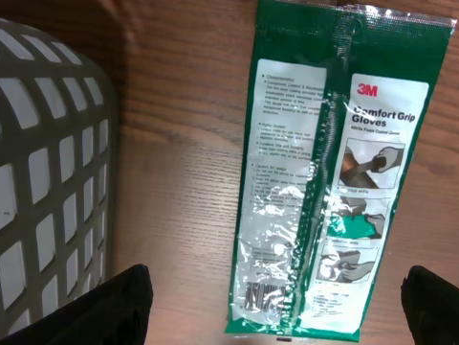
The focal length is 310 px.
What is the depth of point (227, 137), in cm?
25.2
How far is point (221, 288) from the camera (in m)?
0.307
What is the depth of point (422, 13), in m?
0.221
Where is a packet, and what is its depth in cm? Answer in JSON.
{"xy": [347, 58], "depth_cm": 22.5}
